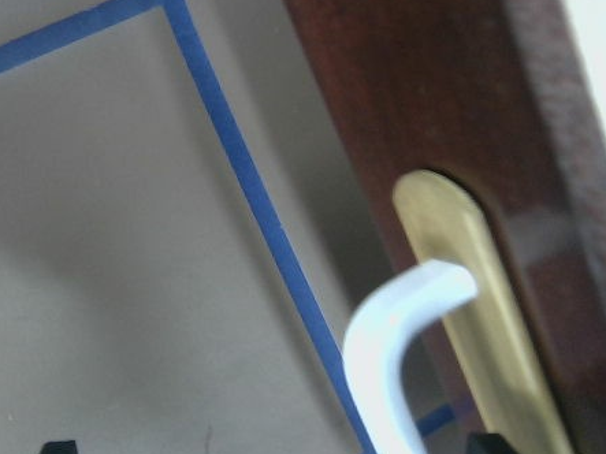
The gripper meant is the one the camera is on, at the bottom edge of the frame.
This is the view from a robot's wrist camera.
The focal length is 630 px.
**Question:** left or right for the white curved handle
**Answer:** Right

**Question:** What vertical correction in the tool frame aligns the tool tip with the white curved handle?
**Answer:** 44 mm up

